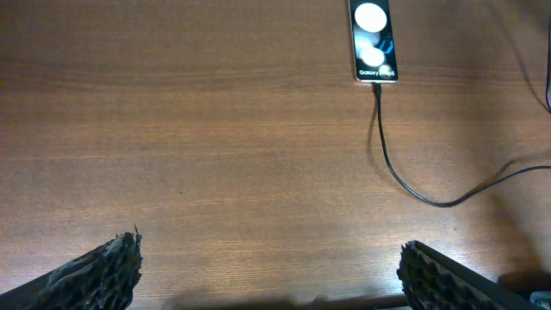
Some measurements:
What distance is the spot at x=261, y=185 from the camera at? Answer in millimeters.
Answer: 400 mm
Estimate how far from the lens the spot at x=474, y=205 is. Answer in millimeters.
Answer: 429 mm
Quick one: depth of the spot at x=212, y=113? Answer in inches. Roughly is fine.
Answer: 16 in
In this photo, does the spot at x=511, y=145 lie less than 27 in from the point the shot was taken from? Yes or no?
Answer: yes
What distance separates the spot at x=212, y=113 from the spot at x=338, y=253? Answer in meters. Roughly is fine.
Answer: 0.27 m
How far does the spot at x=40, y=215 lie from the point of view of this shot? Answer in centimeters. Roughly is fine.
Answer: 36 cm
